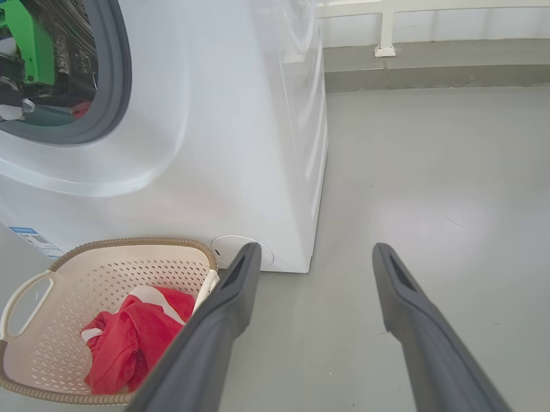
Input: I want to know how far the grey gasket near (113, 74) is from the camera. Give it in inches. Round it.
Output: 12 inches
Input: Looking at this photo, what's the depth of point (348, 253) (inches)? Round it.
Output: 21 inches
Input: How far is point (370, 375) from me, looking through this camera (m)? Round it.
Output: 0.38 metres
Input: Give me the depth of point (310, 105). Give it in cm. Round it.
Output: 45 centimetres
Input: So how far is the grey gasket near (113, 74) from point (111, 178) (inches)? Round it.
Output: 7 inches
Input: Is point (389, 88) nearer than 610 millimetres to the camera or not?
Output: No
